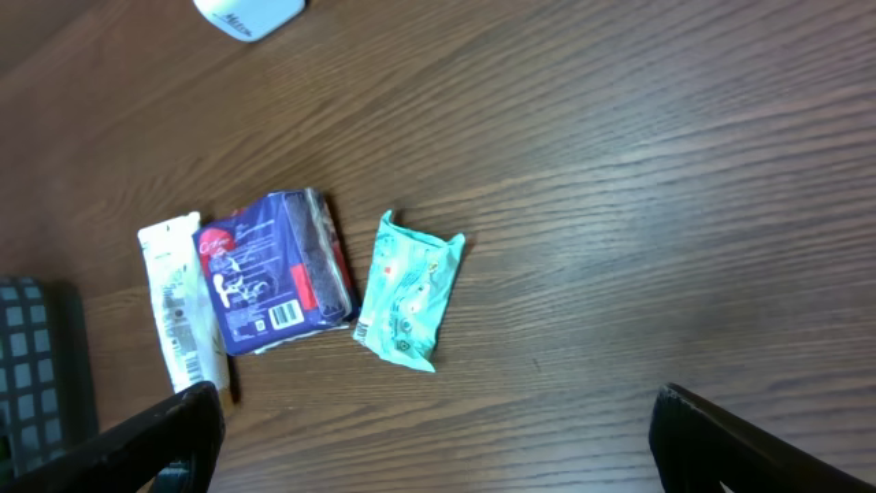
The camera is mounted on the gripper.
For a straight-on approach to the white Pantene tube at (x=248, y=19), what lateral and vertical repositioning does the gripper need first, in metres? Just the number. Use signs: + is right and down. [-0.180, -0.092]
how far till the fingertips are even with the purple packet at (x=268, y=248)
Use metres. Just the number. 0.260
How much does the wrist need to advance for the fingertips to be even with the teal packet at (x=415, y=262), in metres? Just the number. 0.239
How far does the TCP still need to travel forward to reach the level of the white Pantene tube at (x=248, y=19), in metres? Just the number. 0.399
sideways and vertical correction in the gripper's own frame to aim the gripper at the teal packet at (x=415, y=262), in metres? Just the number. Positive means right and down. [-0.016, 0.086]
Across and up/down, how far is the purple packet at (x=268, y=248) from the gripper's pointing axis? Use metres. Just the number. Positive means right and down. [-0.139, 0.084]
